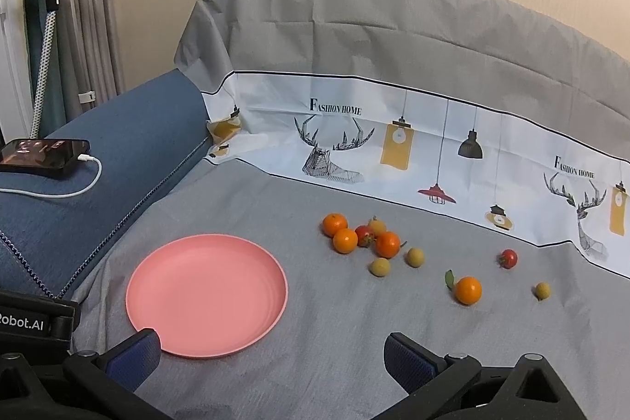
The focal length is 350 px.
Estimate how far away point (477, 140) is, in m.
0.640
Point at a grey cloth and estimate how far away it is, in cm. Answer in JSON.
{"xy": [322, 381], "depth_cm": 35.2}
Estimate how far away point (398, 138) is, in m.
0.696
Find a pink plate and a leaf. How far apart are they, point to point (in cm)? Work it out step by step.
Pink plate: pixel (207, 296), depth ~ 43.1 cm
Leaf: pixel (449, 279), depth ~ 46.5 cm
Offset across the image ~ 34.6 cm
Depth offset = 46.5 - 43.1 = 3.4 cm
Distance = sqrt(offset across the image**2 + depth offset**2) = sqrt(34.6**2 + 3.4**2) = 34.8 cm
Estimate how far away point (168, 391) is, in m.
0.339
